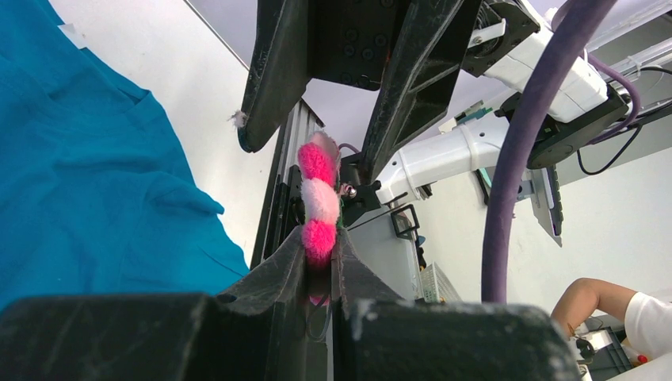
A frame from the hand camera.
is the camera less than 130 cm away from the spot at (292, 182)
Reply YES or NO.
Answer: YES.
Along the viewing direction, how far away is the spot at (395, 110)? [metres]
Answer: 0.120 m.
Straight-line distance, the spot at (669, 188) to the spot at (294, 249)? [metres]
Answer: About 2.744 m apart.
